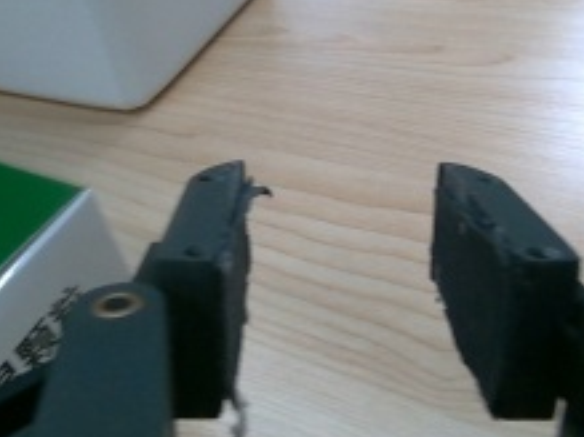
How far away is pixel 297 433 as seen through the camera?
0.157m

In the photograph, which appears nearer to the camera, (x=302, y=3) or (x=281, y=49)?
(x=281, y=49)

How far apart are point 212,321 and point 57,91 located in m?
0.227

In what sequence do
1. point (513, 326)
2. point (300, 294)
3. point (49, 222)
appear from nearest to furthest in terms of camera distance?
point (513, 326) → point (49, 222) → point (300, 294)

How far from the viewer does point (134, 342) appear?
2.52 inches

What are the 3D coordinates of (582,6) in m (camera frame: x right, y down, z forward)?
(0.151, -0.110, 0.291)

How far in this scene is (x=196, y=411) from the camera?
0.081 meters

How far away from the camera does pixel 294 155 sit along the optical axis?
235 mm

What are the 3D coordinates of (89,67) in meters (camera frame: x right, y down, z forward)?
(-0.087, -0.065, 0.246)

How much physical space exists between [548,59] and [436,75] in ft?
0.173

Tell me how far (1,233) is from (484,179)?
0.297ft

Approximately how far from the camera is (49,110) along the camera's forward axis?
0.279 meters

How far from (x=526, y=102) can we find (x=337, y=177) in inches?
3.57

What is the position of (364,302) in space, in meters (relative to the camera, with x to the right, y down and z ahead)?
(0.022, 0.026, 0.183)

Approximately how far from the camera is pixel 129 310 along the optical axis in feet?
0.229

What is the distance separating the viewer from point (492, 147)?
0.738 ft

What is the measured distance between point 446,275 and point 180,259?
0.045 meters

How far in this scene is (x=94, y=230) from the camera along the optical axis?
0.127 meters

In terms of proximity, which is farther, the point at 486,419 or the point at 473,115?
the point at 473,115

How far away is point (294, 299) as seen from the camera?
0.186m

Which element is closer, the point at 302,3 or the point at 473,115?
the point at 473,115

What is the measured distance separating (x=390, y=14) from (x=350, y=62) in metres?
0.052

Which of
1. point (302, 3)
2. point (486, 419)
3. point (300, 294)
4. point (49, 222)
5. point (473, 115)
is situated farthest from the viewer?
point (302, 3)
